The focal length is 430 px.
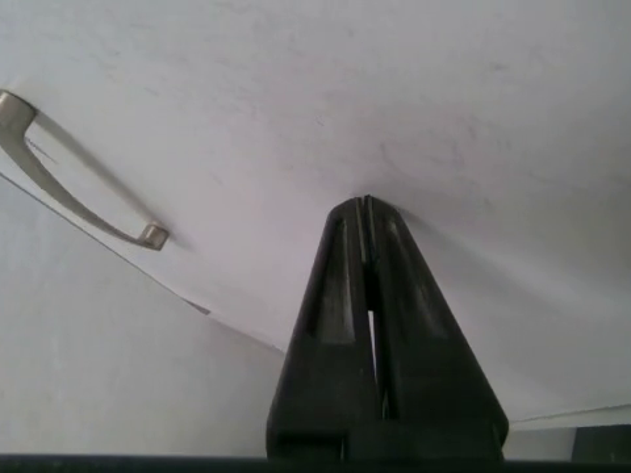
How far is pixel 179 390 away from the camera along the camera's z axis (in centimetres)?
94.5

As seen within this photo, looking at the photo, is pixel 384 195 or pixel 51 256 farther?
pixel 51 256

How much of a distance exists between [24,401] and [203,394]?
16.99 inches

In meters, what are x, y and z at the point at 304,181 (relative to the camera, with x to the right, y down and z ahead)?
(-0.004, -0.019, 0.154)

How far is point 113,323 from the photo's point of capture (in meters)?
1.029

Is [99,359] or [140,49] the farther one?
[99,359]

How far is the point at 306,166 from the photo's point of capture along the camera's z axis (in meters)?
0.141

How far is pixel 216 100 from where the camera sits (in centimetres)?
13.5

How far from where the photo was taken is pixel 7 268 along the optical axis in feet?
3.759

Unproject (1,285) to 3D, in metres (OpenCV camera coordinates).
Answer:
(-0.794, 0.125, 1.130)

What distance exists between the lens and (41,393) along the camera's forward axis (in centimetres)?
100.8

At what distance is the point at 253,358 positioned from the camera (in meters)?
0.937

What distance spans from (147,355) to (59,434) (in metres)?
0.247

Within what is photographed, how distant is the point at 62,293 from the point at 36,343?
0.126 meters

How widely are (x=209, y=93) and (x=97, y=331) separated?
1.048m

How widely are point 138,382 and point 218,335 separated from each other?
20.2cm

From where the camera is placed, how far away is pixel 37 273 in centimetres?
112.1

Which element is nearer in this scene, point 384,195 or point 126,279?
point 384,195

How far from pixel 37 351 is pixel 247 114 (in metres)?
1.153

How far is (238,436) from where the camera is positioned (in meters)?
0.888

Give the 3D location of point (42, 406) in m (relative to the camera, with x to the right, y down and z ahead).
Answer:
(-0.611, 0.383, 0.998)
